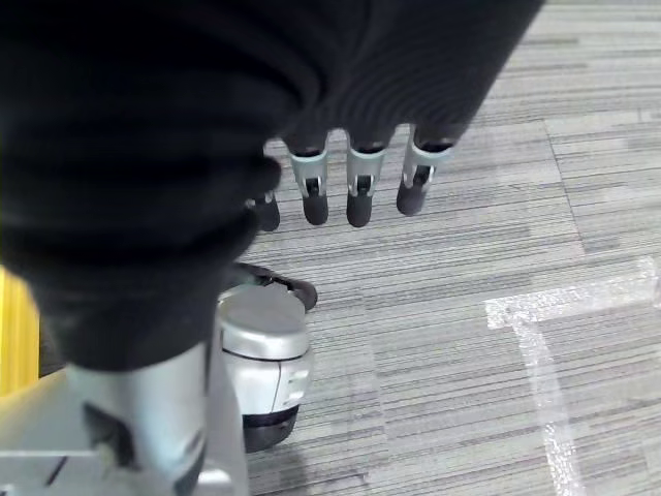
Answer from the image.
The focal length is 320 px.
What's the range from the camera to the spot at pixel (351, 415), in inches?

Close to 22.0 in.

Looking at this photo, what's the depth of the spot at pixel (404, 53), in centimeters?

I'd say 7.0 cm.

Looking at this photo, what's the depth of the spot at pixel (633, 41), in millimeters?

Close to 749 mm.

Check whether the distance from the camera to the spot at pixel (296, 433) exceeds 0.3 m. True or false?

true

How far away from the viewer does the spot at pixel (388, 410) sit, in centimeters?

Looks like 56.3 cm.

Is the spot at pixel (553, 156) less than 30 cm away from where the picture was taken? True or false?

false

